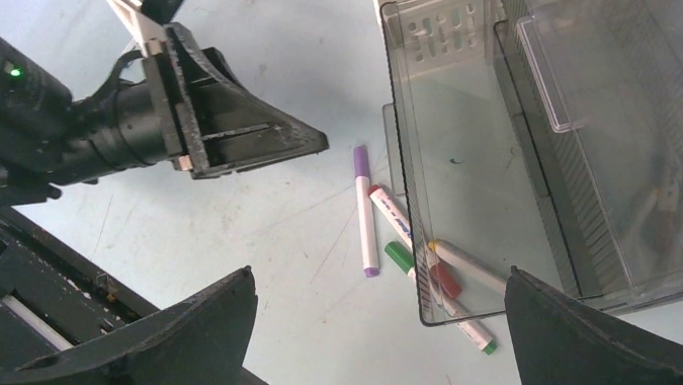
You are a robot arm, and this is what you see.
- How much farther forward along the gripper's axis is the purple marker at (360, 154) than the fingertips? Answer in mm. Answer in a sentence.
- Along where the gripper points, the separation between its tips and the purple marker at (360, 154) is 231mm.
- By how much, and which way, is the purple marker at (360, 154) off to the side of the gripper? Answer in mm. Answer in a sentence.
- The sideways correction needed to align the end effector with the purple marker at (360, 154) is 20mm left.
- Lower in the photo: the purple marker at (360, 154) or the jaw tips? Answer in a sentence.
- The jaw tips are lower in the photo.
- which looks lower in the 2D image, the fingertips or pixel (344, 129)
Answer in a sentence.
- In the 2D image, the fingertips appear lower than pixel (344, 129).
